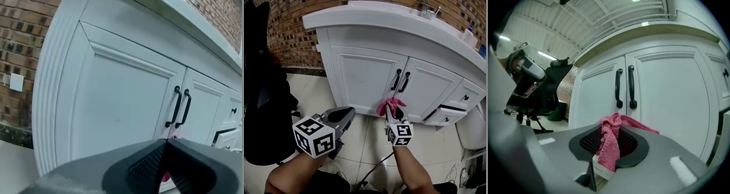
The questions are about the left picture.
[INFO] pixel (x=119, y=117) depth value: 26.5 centimetres.
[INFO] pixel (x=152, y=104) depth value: 27.6 centimetres.
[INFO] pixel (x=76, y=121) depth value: 24.5 centimetres.
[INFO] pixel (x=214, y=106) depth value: 34.0 centimetres.
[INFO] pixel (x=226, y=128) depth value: 40.8 centimetres.
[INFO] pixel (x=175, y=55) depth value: 25.2 centimetres.
